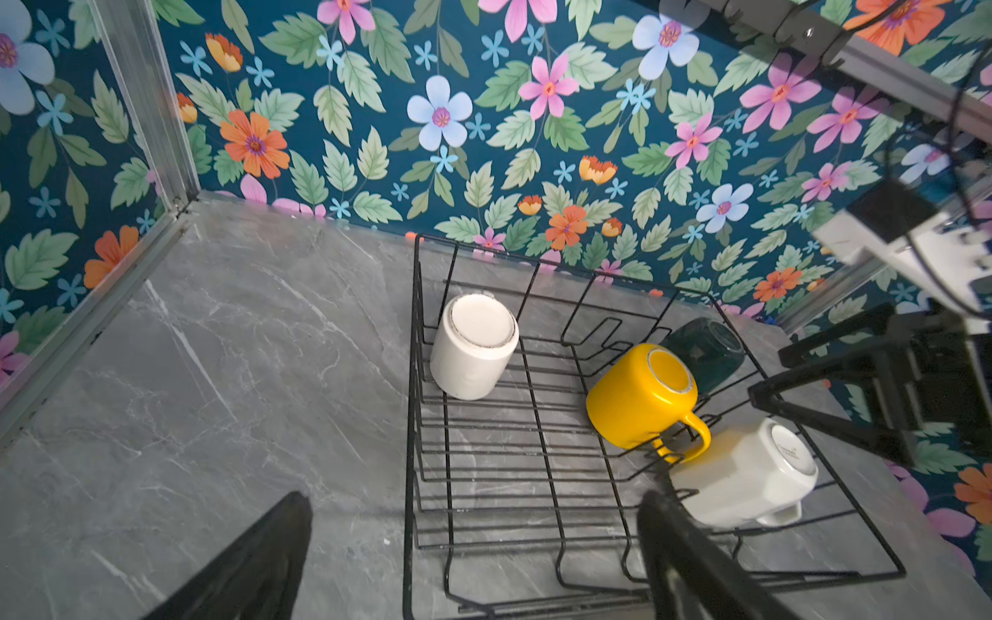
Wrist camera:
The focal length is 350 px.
**Question:** If a laser dot intended for the dark green mug at pixel column 704, row 343 fell on the white mug at pixel column 477, row 339, would the dot be off to the left or right of where it should be?
[A] left
[B] right
**Answer:** A

**Question:** Which half of the photo, right or left, would you crop off to keep the dark green mug at pixel column 704, row 343?
[A] left
[B] right
**Answer:** A

**Question:** If a curtain were drawn across the photo starting from the left edge, would the yellow mug at pixel column 646, row 394 be hidden before the centre is?
[A] no
[B] yes
**Answer:** A

**Question:** Which edge should a side-to-side scan start from, left or right, if the yellow mug at pixel column 646, row 394 is meant to come ahead of the white mug at pixel column 477, row 339?
[A] left
[B] right
**Answer:** B

